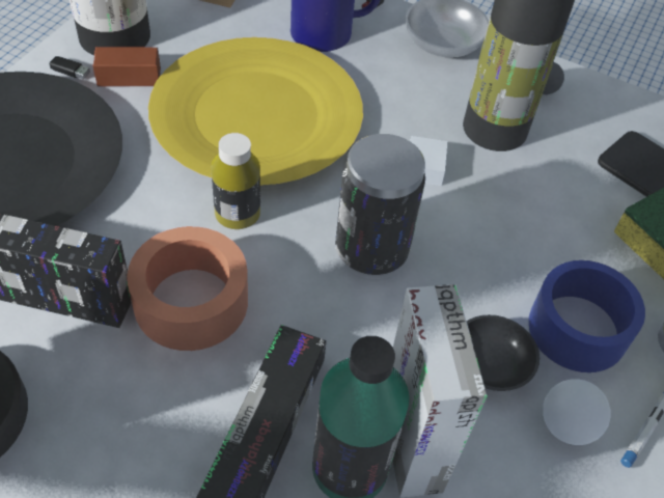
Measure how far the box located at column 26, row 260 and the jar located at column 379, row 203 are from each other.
31.1 cm.
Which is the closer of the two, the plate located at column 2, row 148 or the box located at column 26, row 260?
The box.
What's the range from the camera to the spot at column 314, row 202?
87.9 cm.
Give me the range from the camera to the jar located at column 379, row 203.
73.6 cm.
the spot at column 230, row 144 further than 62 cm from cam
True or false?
True.
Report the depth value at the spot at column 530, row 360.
75.9 cm.
